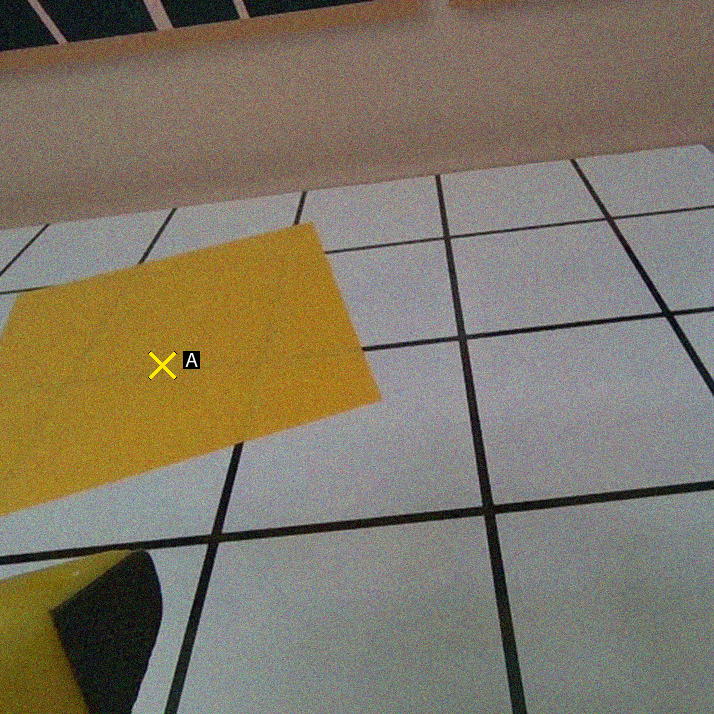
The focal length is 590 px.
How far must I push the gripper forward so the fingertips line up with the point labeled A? 19.7 cm or so.
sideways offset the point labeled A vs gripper Around 13.7 cm left.
